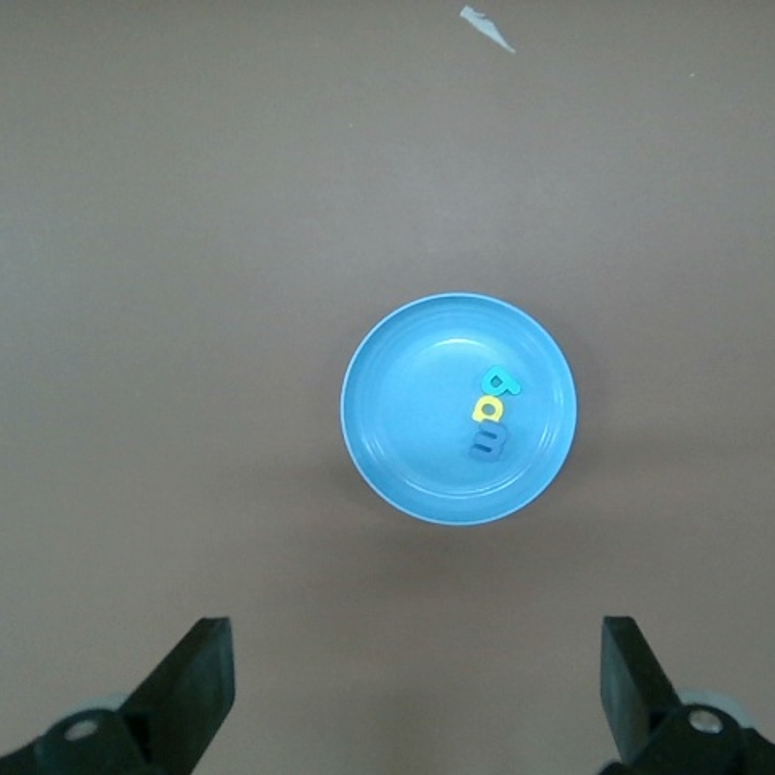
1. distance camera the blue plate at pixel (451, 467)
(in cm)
about 55.0cm
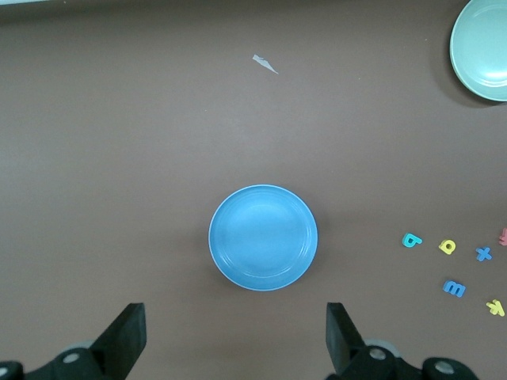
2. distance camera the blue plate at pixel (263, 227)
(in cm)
about 57.5cm
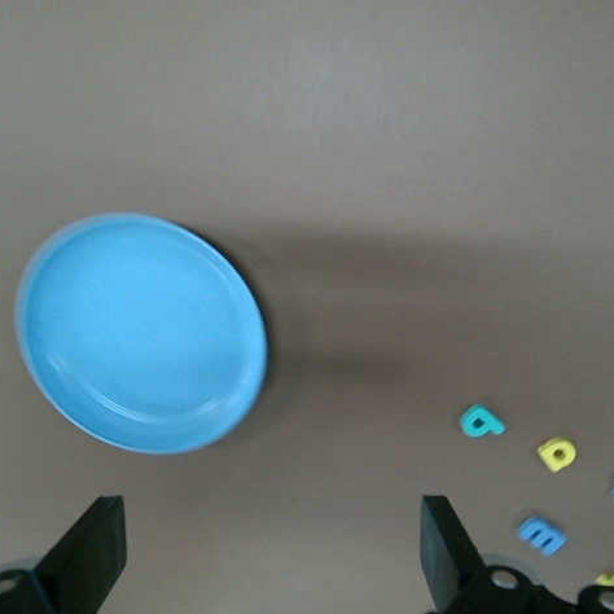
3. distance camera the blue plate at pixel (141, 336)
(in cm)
about 41.3cm
